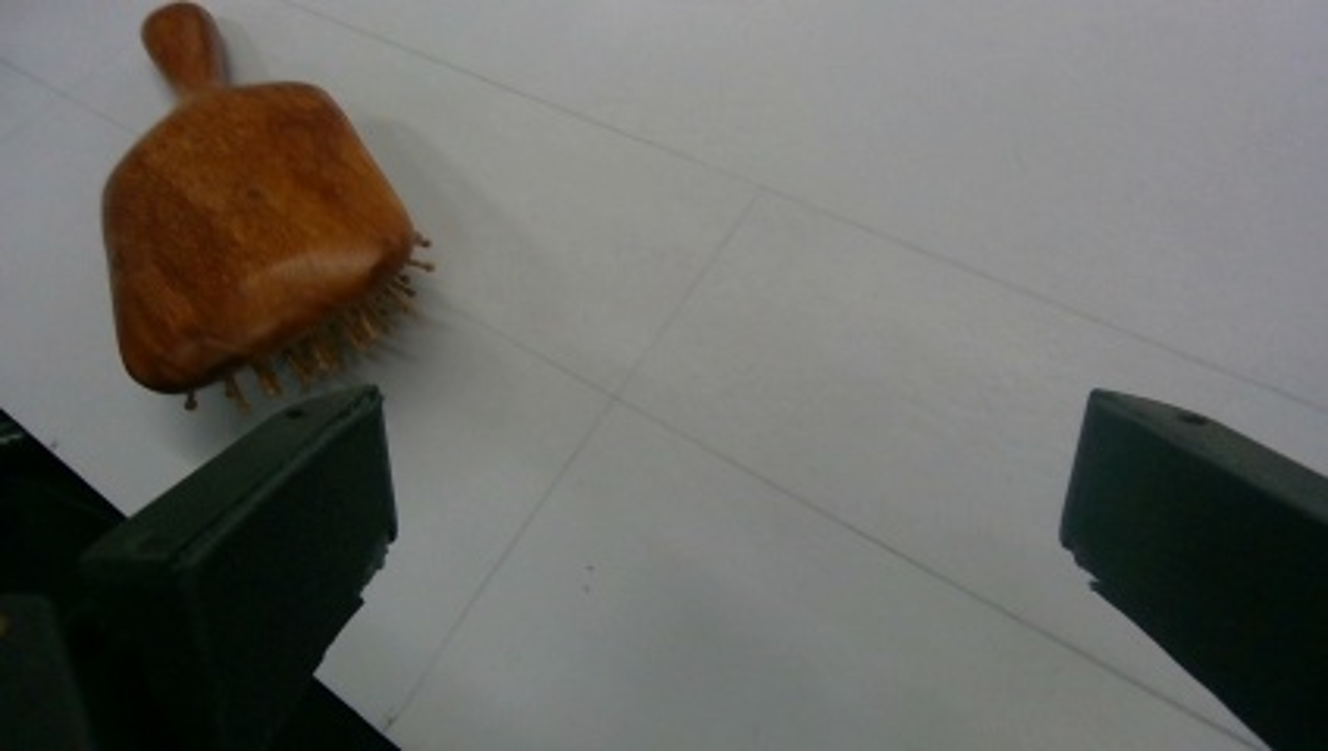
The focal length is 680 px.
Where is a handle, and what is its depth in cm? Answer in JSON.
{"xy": [183, 39], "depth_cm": 28.0}
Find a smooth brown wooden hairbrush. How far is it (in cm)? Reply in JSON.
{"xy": [261, 233], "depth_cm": 18.3}
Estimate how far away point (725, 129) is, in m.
0.25
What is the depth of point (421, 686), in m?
0.18
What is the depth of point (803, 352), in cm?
21.0
